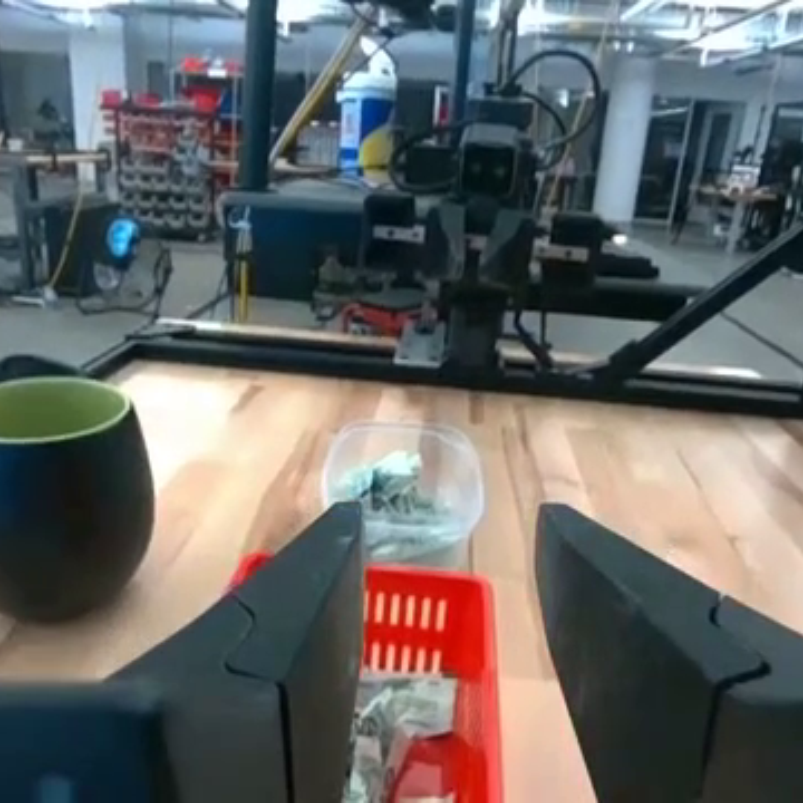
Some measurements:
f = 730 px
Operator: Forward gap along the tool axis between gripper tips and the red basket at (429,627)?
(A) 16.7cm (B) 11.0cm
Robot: (A)
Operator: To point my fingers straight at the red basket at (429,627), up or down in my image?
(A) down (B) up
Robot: (A)
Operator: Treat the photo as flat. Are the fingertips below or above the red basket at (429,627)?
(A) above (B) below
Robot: (A)
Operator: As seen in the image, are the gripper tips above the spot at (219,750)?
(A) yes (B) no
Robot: (A)
